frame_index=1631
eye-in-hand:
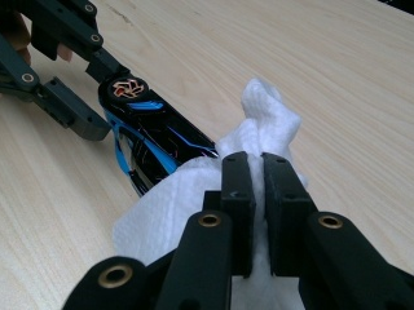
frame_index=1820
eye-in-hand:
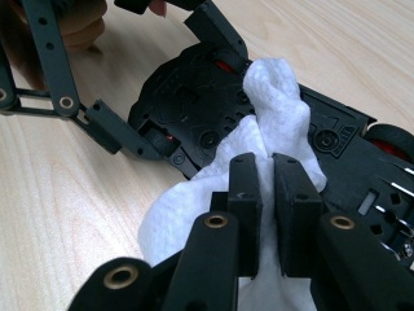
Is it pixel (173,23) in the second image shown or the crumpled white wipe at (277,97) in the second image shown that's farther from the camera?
Pixel (173,23) in the second image shown.
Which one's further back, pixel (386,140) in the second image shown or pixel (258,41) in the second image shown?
Pixel (258,41) in the second image shown.
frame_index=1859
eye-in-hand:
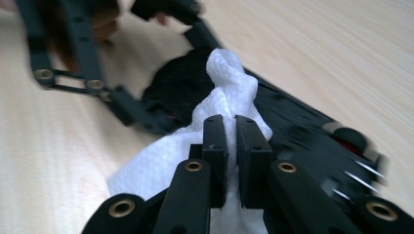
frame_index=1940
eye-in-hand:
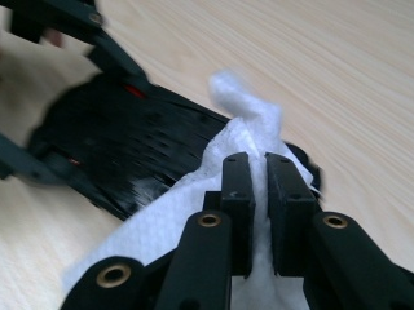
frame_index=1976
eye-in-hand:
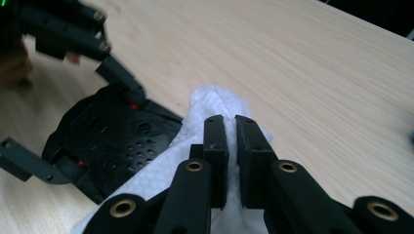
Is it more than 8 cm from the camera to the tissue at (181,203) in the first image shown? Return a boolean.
True
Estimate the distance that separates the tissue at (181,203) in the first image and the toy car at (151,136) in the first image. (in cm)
5.9 cm.
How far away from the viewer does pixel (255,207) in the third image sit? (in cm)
7.2 cm.
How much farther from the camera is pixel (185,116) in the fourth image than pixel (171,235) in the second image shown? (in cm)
6.0 cm.
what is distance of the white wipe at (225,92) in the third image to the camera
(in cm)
9.8 cm.
